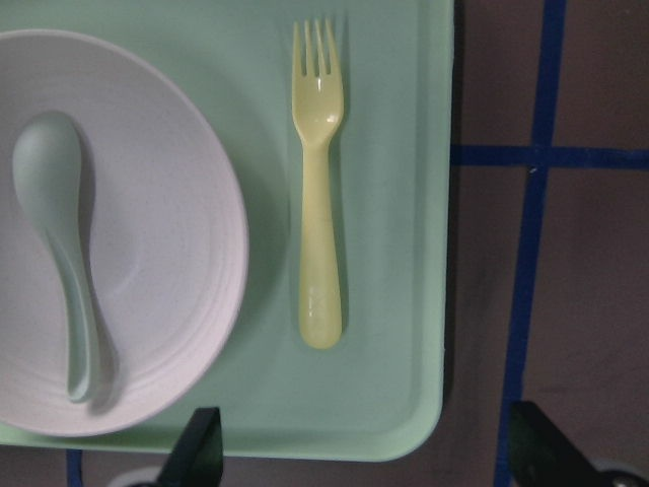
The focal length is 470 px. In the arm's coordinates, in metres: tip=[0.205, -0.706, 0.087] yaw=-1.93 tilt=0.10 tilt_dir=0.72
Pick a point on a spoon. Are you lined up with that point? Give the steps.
Spoon: pixel (48, 147)
Where the gripper would land: (365, 348)
Offset right in the image ≈ -0.150 m
Offset up in the image ≈ 0.105 m
Image right, in the arm's axes = (cos(yaw), sin(yaw)) = (cos(-1.93), sin(-1.93)) = (-0.352, -0.936)
Image up, in the arm's axes = (-sin(yaw), cos(yaw)) = (0.936, -0.352)
Move = offset right · image right + offset up · image up = -0.150 · (-0.352, -0.936) + 0.105 · (0.936, -0.352) = (0.151, 0.103) m
New position = tip + move = (0.205, -0.706) + (0.151, 0.103) = (0.356, -0.603) m
Length of the move = √(0.151² + 0.103²) = 0.183 m
Lined up (within 0.02 m)? 0.183 ≥ 0.02, so no
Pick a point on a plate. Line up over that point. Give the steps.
Plate: pixel (163, 227)
Where the gripper would land: (365, 348)
Offset right in the image ≈ -0.100 m
Offset up in the image ≈ 0.065 m
Image right, in the arm's axes = (cos(yaw), sin(yaw)) = (cos(-1.93), sin(-1.93)) = (-0.352, -0.936)
Image up, in the arm's axes = (-sin(yaw), cos(yaw)) = (0.936, -0.352)
Move = offset right · image right + offset up · image up = -0.100 · (-0.352, -0.936) + 0.065 · (0.936, -0.352) = (0.096, 0.071) m
New position = tip + move = (0.205, -0.706) + (0.096, 0.071) = (0.301, -0.635) m
Length of the move = √(0.096² + 0.071²) = 0.119 m
Lined up already (within 0.02 m)? 0.119 ≥ 0.02, so no
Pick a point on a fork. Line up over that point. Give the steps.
Fork: pixel (316, 86)
Where the gripper would land: (365, 348)
Offset right in the image ≈ -0.020 m
Offset up in the image ≈ 0.129 m
Image right, in the arm's axes = (cos(yaw), sin(yaw)) = (cos(-1.93), sin(-1.93)) = (-0.352, -0.936)
Image up, in the arm's axes = (-sin(yaw), cos(yaw)) = (0.936, -0.352)
Move = offset right · image right + offset up · image up = -0.020 · (-0.352, -0.936) + 0.129 · (0.936, -0.352) = (0.128, -0.027) m
New position = tip + move = (0.205, -0.706) + (0.128, -0.027) = (0.333, -0.733) m
Length of the move = √(0.128² + (-0.027)²) = 0.131 m
Lined up already (within 0.02 m)? 0.131 ≥ 0.02, so no
